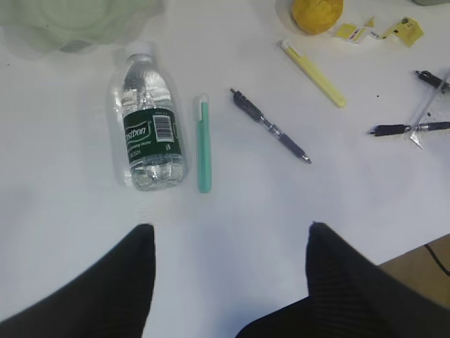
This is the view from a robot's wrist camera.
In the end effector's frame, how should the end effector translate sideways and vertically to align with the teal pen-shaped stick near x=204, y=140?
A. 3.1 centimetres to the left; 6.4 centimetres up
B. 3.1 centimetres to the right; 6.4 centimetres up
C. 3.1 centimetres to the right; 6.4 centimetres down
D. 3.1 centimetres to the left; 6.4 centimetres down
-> D
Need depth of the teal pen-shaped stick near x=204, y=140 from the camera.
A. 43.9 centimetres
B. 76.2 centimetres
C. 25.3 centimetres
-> A
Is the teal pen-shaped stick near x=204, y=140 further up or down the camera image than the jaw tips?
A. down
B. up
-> B
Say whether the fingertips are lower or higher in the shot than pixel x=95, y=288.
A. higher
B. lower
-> A
